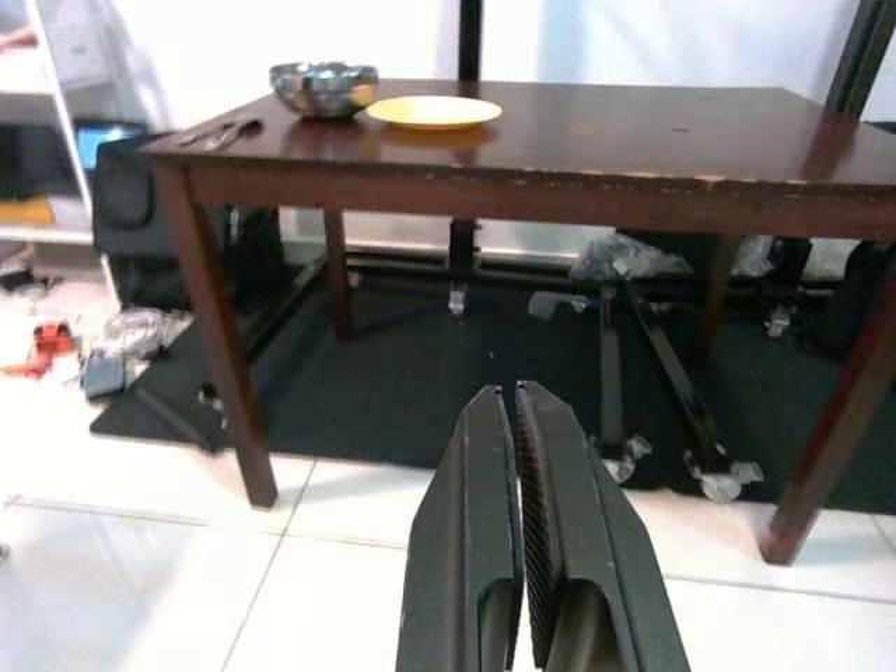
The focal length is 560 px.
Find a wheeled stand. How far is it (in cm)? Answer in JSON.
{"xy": [681, 381], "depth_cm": 117.8}
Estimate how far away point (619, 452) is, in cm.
103.0
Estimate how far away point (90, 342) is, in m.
1.500
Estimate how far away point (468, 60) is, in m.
1.299
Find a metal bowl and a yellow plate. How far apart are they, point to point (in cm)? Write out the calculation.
Metal bowl: pixel (322, 87), depth: about 79.4 cm
Yellow plate: pixel (434, 109), depth: about 85.3 cm
Gap in the image plane: about 15.8 cm
Depth gap = 85.3 - 79.4 = 5.9 cm
Straight-line distance = sqrt(gap in the image plane^2 + depth gap^2) = sqrt(15.8^2 + 5.9^2) = 16.9 cm
